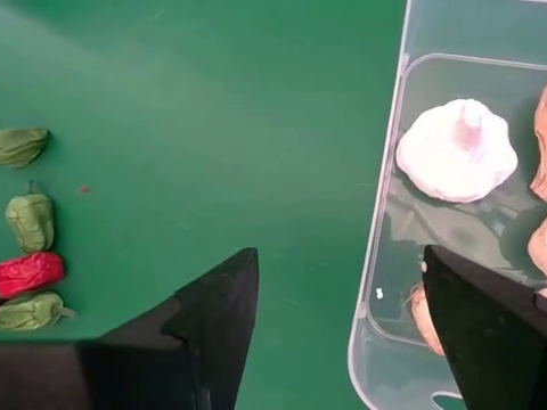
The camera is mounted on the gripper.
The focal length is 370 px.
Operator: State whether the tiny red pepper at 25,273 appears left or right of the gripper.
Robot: From what I can see, left.
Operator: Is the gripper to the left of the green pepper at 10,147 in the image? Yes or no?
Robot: No
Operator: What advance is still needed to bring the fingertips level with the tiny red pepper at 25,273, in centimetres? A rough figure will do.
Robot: The tiny red pepper at 25,273: 10 cm.
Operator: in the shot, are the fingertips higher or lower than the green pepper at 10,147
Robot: The fingertips are lower in the shot.
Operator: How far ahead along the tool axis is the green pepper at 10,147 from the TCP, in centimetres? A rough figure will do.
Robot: About 14 cm along the axis.
